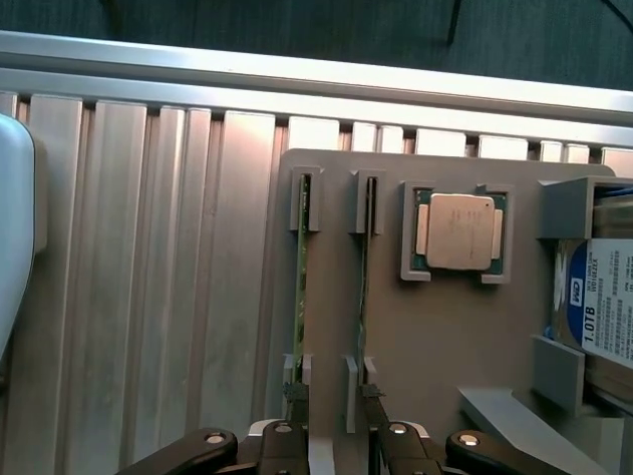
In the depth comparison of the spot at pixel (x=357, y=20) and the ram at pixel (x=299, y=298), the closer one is the ram at pixel (x=299, y=298).
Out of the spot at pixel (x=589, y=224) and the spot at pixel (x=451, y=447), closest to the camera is the spot at pixel (x=451, y=447).
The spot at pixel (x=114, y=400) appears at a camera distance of two hundred forty-two millimetres.
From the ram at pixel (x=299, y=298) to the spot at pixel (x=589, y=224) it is one hundred fifty-seven millimetres.
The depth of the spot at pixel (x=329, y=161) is two hundred forty millimetres.
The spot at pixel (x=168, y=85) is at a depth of two hundred forty-three millimetres.
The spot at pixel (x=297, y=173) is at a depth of two hundred eighteen millimetres.
